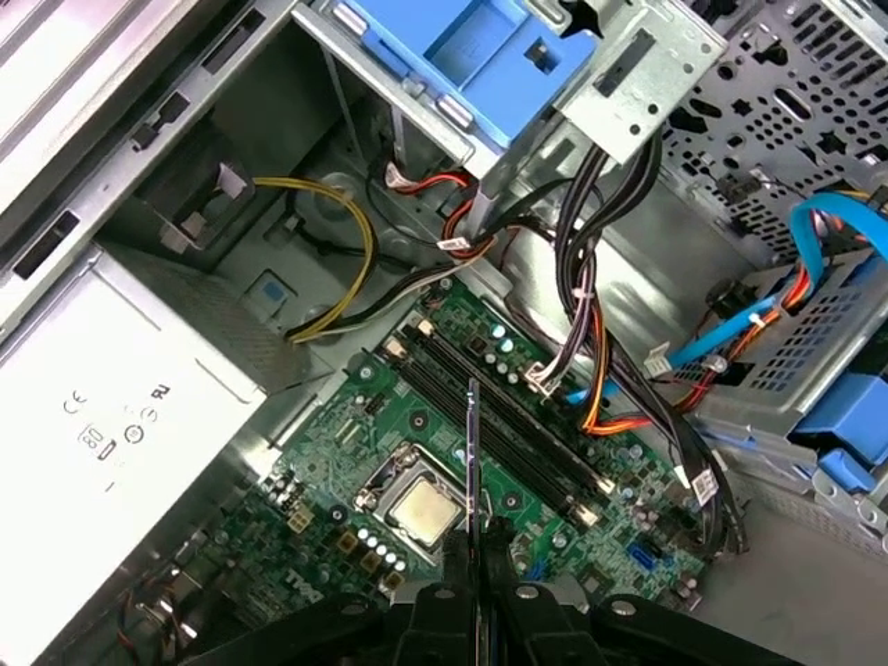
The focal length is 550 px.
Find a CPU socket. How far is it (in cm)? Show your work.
Pixel: (411, 493)
Endpoints: (393, 532), (442, 467)
Apparent span = √((442 - 393)² + (532 - 467)²) = 81 px
Real span ≈ 4.9 cm
Distance from the camera = focal length · real span / apparent span = 550 · 4.9 / 81 = 33.3 cm
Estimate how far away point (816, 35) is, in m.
0.21
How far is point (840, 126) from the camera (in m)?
0.24
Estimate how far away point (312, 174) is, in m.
0.34
